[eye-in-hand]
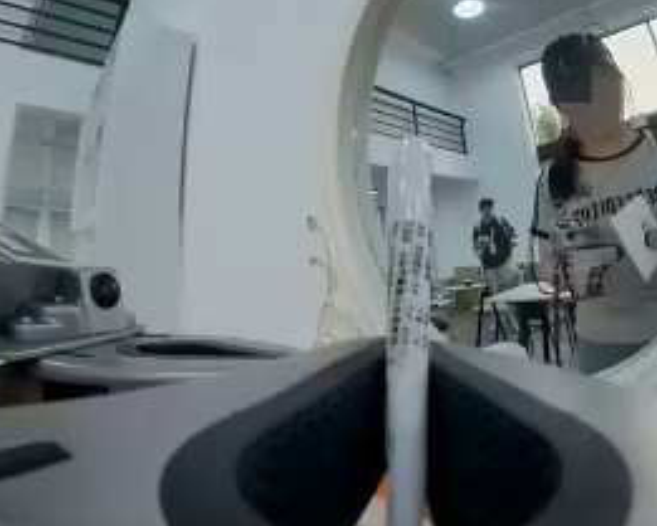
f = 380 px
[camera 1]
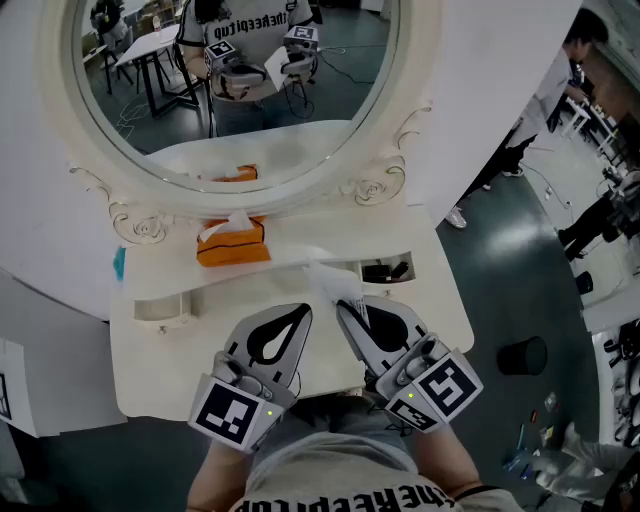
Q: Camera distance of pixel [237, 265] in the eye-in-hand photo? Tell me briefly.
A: 83.3 cm, roughly.
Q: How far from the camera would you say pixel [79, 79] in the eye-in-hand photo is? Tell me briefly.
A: That's 292.8 cm.
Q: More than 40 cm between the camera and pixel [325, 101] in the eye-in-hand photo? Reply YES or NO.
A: YES.
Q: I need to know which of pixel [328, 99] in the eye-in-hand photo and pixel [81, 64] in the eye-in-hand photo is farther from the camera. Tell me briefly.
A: Pixel [81, 64] in the eye-in-hand photo is further.
